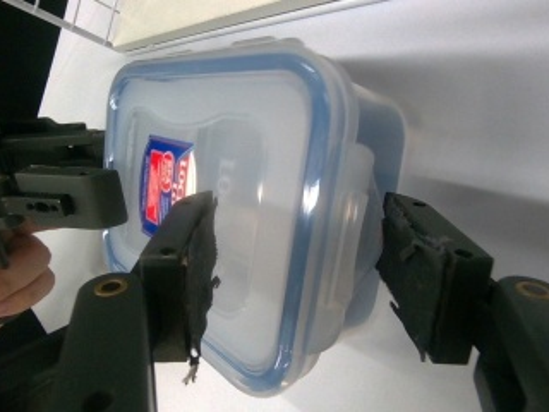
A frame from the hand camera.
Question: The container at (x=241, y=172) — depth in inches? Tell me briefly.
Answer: Around 3.6 inches.

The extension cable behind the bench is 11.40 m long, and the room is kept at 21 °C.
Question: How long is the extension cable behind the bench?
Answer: The extension cable is 11.40 m long.

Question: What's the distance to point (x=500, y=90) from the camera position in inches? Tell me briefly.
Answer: 4.5 inches.

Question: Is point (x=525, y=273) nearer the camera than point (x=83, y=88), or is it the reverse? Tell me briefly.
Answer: Point (x=525, y=273), by the look of it.

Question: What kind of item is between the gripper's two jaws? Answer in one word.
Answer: Container

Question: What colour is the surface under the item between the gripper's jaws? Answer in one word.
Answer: White

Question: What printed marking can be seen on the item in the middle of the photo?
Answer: It has a small label in red and blue with white lettering.

